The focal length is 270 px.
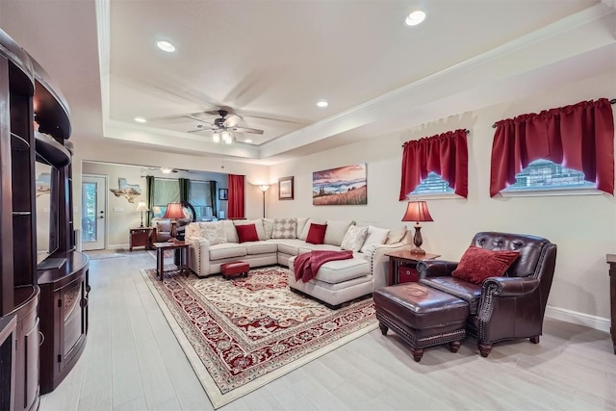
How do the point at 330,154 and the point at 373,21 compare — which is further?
the point at 330,154

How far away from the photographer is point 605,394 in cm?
175

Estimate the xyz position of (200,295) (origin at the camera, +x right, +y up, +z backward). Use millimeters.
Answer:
(-1467, -1236, -3639)

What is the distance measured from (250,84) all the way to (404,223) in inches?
122

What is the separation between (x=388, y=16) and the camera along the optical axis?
2219 millimetres

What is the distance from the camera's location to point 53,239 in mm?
2572

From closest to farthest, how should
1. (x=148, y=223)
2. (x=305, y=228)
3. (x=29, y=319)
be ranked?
(x=29, y=319)
(x=305, y=228)
(x=148, y=223)

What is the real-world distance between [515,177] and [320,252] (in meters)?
2.53

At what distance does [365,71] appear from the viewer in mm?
3109

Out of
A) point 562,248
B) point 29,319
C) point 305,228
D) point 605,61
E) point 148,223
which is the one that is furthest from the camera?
point 148,223

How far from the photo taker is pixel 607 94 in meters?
2.59

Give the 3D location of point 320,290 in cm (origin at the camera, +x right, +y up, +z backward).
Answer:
(15, -105, -331)

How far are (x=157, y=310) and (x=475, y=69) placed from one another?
4.49 m

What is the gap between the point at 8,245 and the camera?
4.06ft

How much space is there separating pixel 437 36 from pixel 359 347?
2909 mm

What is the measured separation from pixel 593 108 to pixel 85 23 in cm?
449

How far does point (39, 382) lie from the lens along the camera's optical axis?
1757 millimetres

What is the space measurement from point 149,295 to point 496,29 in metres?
4.96

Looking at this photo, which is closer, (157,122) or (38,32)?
(38,32)

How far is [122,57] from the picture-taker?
2758mm

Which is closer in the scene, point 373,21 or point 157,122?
point 373,21

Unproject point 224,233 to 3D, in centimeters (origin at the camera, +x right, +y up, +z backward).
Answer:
(-165, -55, -529)

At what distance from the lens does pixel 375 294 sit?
8.47 feet
